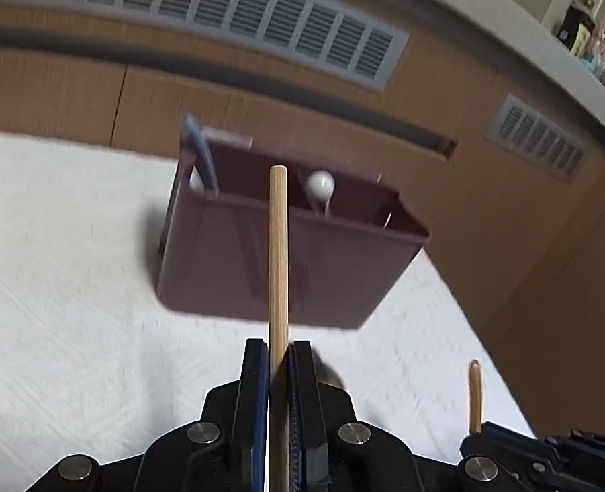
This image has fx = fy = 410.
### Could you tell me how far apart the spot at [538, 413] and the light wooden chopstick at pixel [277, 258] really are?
~891 mm

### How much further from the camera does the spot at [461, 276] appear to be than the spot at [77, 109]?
~377 mm

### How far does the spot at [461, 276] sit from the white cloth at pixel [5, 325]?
~735 mm

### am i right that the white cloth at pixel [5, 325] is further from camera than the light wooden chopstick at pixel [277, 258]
yes

